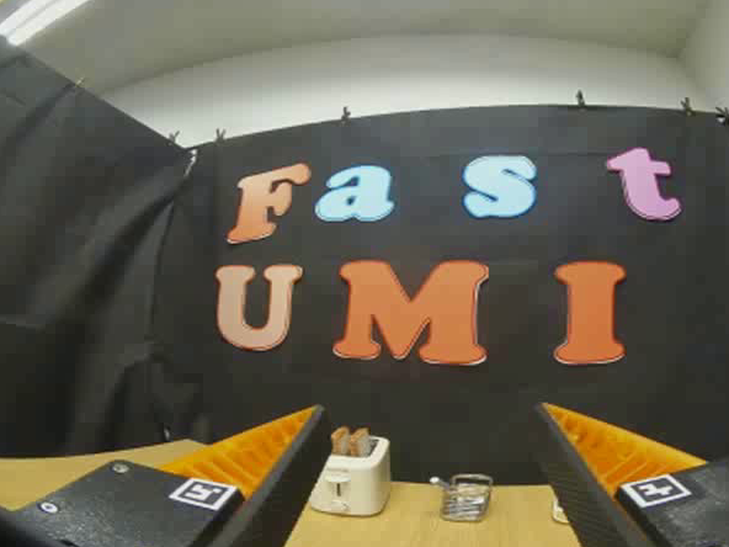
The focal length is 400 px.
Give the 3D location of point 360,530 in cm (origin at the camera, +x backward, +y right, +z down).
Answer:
(-61.4, -3.0, 55.3)

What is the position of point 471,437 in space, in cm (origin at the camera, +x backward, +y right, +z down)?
(-85.9, 24.0, 45.0)

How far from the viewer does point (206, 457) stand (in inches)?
4.16

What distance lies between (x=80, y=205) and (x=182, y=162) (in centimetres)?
51.1

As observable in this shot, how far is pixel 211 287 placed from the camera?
4.048 ft

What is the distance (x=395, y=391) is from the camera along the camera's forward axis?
948 millimetres

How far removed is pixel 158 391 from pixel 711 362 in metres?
1.625

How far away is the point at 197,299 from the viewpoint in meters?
1.233

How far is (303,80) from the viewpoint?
1.638 meters

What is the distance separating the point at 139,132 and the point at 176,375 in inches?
37.87

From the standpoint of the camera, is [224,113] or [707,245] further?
[224,113]

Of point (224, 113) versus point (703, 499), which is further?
point (224, 113)

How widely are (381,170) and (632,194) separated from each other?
0.708m

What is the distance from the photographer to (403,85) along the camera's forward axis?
5.034ft

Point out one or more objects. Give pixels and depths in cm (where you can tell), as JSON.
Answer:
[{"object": "small clear container", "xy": [466, 497]}, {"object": "cup", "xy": [560, 514]}, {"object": "white toaster", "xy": [351, 477], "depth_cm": 64.3}]

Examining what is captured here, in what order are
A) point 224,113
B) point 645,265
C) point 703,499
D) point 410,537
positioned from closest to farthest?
point 703,499
point 410,537
point 645,265
point 224,113

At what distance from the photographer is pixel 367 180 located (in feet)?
3.680

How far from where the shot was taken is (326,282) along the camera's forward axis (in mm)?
1081
